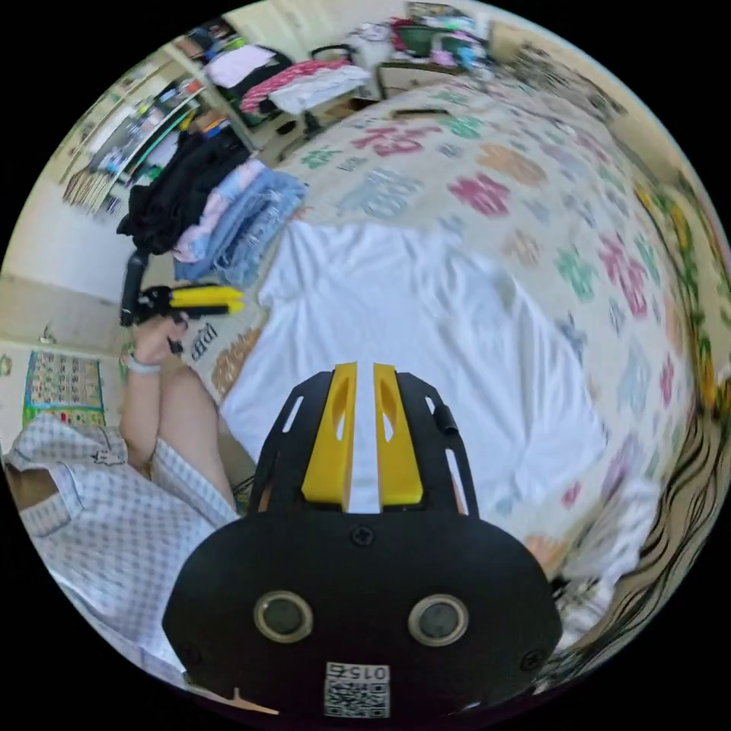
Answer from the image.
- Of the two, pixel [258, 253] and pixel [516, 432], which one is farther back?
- Pixel [258, 253].
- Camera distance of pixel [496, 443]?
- 0.252 m.
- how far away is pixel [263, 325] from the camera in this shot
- 0.341 m.
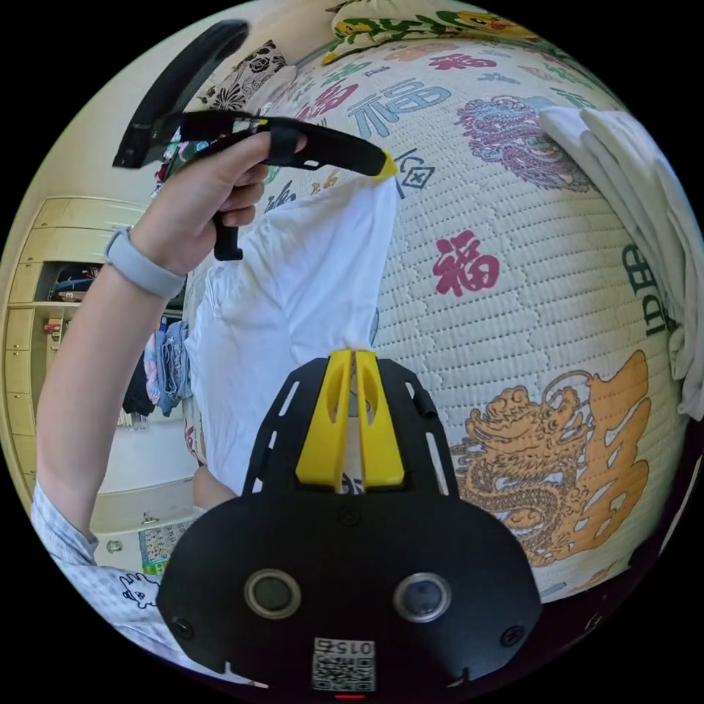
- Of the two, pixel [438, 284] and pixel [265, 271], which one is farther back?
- Pixel [265, 271].
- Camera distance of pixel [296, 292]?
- 0.200 m.
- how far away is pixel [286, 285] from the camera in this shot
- 0.210 m.
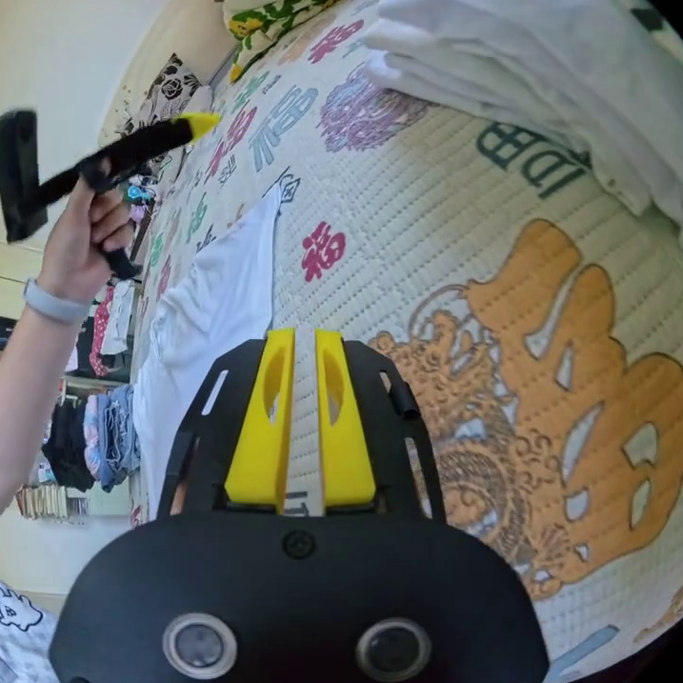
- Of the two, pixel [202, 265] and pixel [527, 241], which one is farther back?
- Pixel [202, 265].
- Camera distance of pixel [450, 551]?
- 0.045 m.
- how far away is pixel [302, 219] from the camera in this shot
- 0.202 m.
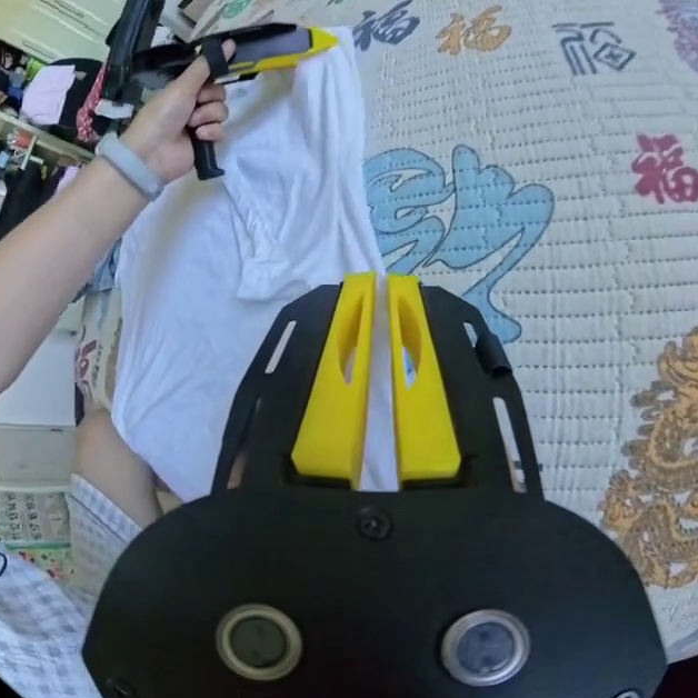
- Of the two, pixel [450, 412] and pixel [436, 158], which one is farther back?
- Pixel [436, 158].
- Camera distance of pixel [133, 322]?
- 0.385 m.
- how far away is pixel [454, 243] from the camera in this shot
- 0.154 m.
